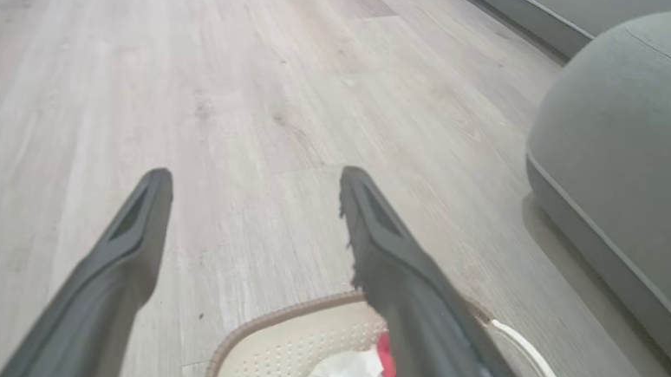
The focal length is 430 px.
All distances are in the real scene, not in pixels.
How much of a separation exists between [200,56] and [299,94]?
318 mm

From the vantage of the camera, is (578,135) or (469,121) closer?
(578,135)

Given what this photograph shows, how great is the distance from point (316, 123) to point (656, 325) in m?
0.628

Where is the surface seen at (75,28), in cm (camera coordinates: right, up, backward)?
(-79.1, 48.4, -113.2)

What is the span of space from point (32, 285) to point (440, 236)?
649 millimetres

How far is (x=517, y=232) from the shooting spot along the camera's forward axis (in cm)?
77.4

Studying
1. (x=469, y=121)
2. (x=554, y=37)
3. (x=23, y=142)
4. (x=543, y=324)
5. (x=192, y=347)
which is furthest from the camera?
(x=554, y=37)

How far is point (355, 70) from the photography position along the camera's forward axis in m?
1.096

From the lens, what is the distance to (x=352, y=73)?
1082 millimetres

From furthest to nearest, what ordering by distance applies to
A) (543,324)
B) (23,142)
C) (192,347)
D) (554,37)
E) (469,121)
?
(554,37), (469,121), (23,142), (543,324), (192,347)

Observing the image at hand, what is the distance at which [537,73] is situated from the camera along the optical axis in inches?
45.19

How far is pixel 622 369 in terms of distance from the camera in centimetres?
63.3

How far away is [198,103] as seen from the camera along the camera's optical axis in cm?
93.2

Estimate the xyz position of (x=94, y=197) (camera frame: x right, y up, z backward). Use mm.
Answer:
(-436, -20, -715)

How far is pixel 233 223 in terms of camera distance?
718 millimetres

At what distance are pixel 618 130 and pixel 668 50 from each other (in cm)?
10.8

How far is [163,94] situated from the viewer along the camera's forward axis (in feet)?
3.107

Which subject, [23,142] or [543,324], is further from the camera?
[23,142]

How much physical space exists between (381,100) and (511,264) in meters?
0.459

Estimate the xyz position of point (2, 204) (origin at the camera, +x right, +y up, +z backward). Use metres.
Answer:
(-0.595, -0.035, -0.678)

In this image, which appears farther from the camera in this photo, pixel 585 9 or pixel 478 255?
pixel 585 9

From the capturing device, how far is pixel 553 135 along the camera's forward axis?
670mm

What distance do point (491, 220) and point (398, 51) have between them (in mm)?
590
